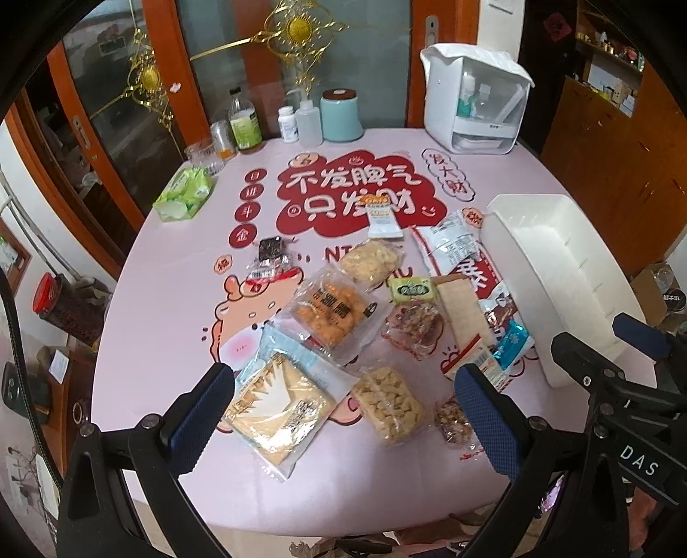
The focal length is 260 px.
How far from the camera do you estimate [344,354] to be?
0.30 m

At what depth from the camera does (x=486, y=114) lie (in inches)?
18.95

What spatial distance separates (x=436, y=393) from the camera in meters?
0.29

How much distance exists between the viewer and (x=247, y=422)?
254 mm

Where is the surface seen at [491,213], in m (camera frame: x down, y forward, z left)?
(-0.120, 0.350, -0.232)

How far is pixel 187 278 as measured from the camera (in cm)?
40.4

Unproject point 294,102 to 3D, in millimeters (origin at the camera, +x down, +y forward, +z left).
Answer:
(-483, 545, 121)

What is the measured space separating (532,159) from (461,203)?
45.2 centimetres

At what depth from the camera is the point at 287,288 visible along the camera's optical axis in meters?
0.38

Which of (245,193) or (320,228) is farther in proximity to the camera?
(245,193)

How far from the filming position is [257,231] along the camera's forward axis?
0.45m

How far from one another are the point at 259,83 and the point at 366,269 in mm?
619

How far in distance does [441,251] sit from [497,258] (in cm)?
10.4

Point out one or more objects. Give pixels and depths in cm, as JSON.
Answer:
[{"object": "lidded organiser", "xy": [472, 107], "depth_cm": 47.6}, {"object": "canister", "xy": [341, 114], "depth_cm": 54.1}]

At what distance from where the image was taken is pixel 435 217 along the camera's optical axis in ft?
1.47

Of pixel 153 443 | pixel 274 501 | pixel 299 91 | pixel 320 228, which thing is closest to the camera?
pixel 153 443

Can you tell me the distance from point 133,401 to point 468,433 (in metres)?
0.47

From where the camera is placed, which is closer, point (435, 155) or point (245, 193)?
point (245, 193)
